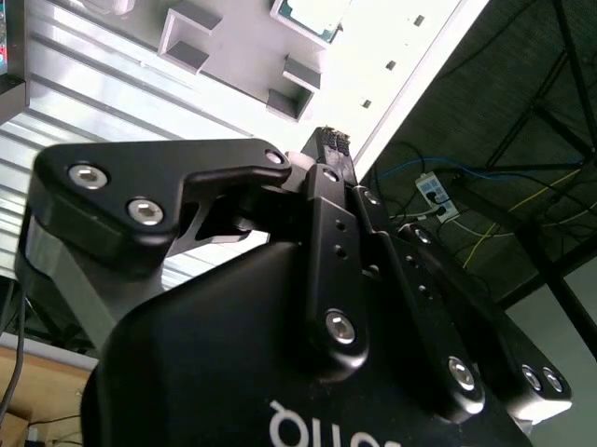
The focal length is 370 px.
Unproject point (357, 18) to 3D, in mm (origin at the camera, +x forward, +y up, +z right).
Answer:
(300, 167, 50)

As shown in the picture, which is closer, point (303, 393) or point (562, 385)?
point (303, 393)

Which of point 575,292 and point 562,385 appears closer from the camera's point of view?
point 562,385

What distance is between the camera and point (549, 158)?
4.040ft

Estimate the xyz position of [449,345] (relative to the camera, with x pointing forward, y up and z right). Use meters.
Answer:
(0.082, -0.028, 0.034)

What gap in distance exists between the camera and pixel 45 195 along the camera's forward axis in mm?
70

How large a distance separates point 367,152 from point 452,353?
1.041 ft

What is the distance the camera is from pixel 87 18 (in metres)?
0.313

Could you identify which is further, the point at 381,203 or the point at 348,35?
the point at 348,35

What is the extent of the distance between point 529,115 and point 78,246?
136.5 cm

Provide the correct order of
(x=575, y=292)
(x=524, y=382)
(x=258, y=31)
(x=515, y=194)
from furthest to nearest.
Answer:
(x=515, y=194)
(x=575, y=292)
(x=258, y=31)
(x=524, y=382)

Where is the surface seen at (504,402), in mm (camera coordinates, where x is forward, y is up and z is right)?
(92, -45, 52)

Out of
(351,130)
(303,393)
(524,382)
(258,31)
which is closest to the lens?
(303,393)

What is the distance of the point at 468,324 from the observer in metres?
0.107

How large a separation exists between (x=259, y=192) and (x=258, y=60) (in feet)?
0.808

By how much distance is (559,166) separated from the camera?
3.191ft

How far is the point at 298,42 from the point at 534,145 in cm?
119.4

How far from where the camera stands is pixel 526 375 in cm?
9.1

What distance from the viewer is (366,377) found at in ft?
0.242

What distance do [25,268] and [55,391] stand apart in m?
1.186

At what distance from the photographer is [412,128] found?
1209 mm

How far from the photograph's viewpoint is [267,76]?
33.1 cm

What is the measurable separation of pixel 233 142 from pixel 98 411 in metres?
0.082
